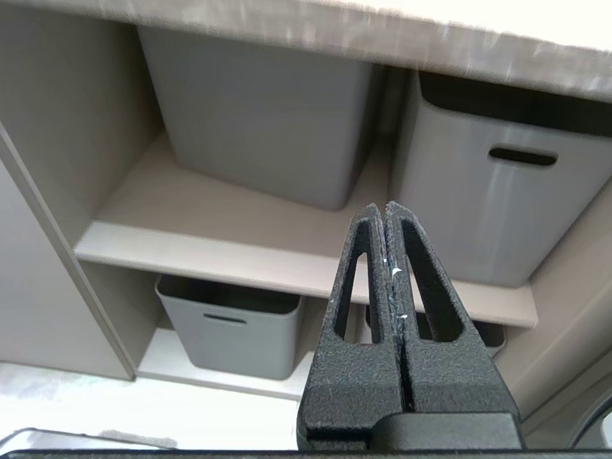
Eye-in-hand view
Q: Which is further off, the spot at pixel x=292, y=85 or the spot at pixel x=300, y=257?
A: The spot at pixel x=300, y=257.
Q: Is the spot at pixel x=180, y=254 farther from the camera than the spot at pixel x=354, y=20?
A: Yep.
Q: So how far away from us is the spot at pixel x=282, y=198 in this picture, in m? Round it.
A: About 0.72 m.
